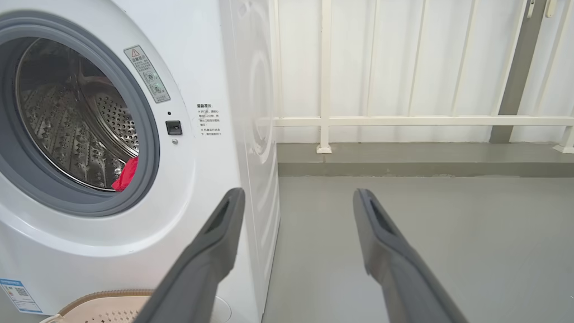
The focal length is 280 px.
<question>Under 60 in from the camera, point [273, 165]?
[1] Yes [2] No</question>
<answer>1</answer>
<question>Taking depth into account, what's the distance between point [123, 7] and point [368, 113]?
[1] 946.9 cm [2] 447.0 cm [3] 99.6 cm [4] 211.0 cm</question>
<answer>3</answer>
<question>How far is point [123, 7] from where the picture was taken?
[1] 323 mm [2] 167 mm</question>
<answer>1</answer>
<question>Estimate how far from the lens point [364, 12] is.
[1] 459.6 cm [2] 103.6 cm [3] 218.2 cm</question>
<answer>2</answer>
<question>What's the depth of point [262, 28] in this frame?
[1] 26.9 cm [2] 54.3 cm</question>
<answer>2</answer>
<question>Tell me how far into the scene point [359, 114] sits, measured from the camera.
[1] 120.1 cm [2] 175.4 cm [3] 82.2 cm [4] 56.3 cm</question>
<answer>1</answer>
